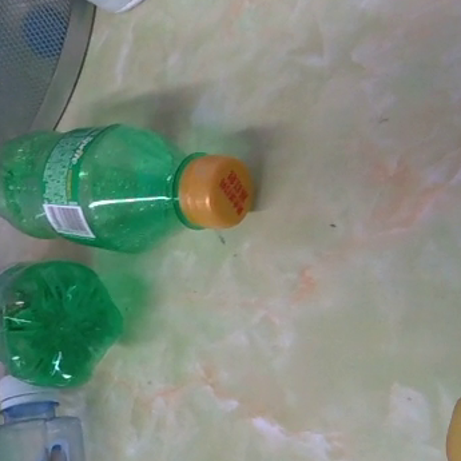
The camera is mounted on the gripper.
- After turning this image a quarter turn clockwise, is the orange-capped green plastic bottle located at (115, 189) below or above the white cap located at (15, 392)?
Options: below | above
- below
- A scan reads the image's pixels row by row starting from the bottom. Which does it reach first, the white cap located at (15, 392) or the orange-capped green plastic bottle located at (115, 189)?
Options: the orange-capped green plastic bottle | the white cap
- the white cap
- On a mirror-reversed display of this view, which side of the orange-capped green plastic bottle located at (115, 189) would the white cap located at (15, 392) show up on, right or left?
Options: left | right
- right
